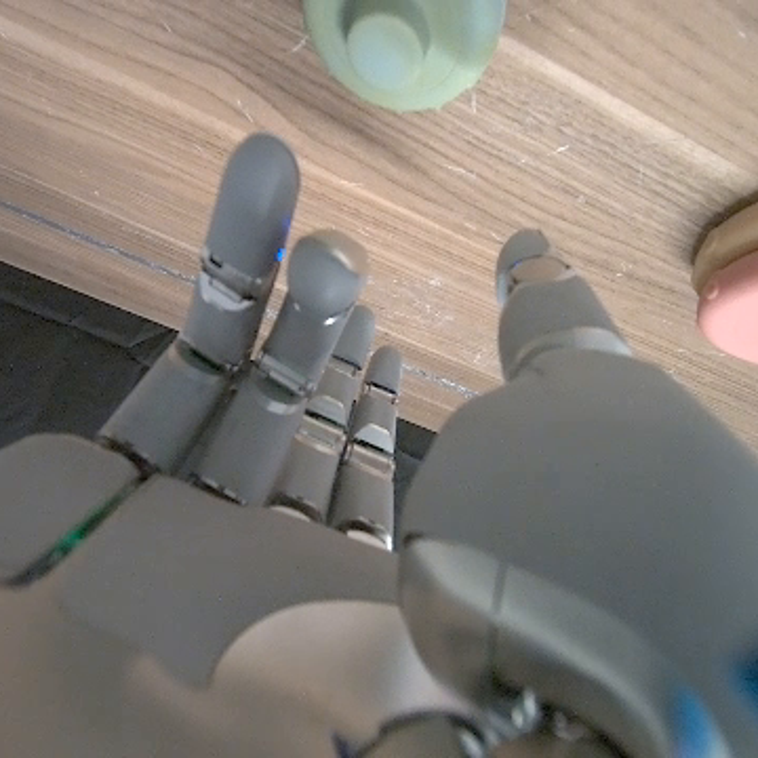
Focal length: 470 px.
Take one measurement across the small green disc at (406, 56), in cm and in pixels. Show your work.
Real size ~ 5.8 cm
Edge pixels: (318, 56), (491, 56)
Size in the image = 491 - 318 = 173 px
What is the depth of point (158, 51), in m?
0.211
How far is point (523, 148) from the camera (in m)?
0.194
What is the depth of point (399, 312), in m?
0.386
